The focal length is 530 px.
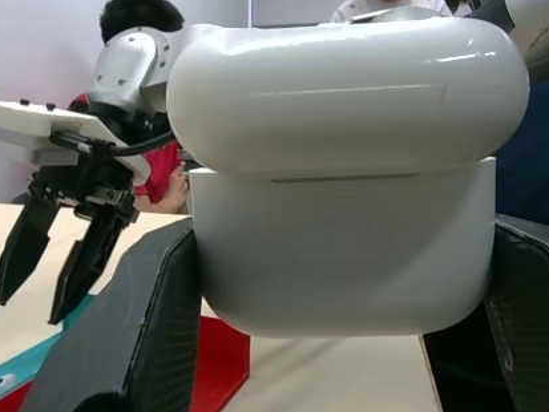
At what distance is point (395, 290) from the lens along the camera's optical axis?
0.086m

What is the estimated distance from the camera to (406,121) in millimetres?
72

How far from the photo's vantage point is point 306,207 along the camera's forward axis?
0.279ft

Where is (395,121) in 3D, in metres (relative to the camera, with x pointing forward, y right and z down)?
(0.072, 0.017, -0.012)

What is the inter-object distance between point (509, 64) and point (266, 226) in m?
0.044

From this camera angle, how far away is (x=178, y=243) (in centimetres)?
8.5

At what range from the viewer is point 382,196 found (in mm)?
83

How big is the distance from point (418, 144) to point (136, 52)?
34.1cm

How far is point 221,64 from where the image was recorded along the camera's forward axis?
74mm

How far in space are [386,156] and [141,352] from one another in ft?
0.138

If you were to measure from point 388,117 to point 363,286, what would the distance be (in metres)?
0.029

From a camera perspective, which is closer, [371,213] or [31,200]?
[371,213]

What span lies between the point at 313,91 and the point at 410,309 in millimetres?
39

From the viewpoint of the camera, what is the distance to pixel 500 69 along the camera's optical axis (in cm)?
7.1

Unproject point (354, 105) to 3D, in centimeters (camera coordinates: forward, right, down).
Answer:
(7.2, 1.1, -1.4)

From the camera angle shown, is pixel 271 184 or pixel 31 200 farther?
pixel 31 200

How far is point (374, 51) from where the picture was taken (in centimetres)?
7.2

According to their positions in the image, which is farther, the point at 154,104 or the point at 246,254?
the point at 154,104

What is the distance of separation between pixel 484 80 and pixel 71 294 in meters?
0.323

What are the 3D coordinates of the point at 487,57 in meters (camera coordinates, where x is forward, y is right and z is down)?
(0.071, 0.029, -0.020)

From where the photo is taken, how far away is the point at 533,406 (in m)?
0.075
